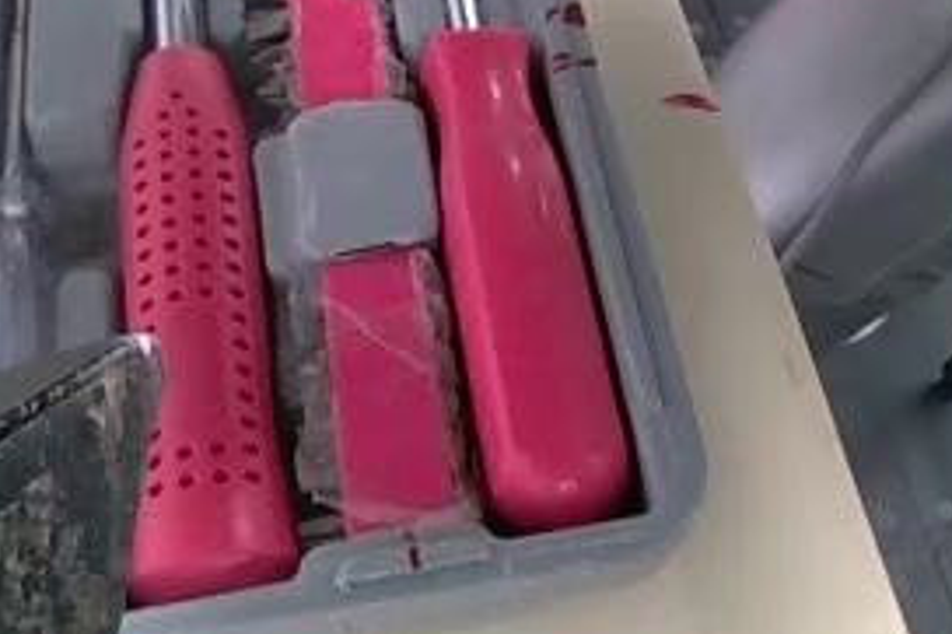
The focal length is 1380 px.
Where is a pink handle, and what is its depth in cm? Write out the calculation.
Position in the image: (540, 376)
Edges: (453, 290), (587, 265)
Size in pixels = sqrt((587 - 453)^2 + (290 - 265)^2) = 136 px
Real size ≈ 2.0 cm
Distance = focal length * real size / size in pixels = 1380 * 2.0 / 136 = 20.3 cm
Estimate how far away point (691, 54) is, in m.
0.261
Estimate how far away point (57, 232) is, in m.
0.226
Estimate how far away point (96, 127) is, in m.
0.231
